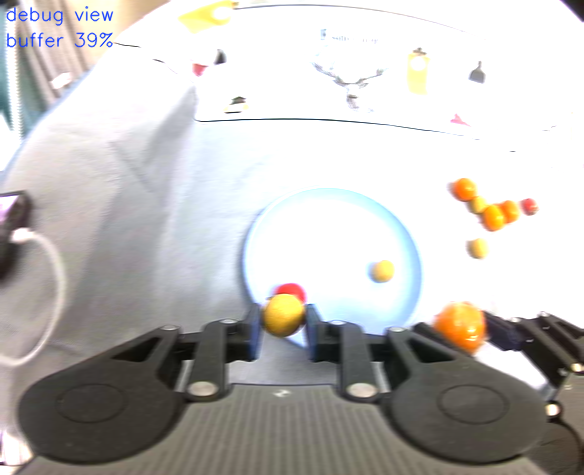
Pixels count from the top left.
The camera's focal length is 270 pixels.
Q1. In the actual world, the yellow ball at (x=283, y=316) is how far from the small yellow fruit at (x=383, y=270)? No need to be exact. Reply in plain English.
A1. About 18 cm apart.

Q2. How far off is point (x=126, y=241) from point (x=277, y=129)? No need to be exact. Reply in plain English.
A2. They're about 30 cm apart.

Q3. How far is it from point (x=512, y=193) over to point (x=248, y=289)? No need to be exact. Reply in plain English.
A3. The distance is about 49 cm.

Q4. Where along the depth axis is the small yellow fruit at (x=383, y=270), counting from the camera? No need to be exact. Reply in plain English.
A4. Close to 28 cm.

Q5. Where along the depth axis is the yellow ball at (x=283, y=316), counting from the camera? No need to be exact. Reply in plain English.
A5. It's about 13 cm away.

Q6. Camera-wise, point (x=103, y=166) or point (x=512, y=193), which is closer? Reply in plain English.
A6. It looks like point (x=103, y=166) is nearer.

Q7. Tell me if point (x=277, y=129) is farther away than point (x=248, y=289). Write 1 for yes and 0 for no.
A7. 1

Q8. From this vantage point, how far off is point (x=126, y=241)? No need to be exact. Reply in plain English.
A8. Approximately 24 cm.

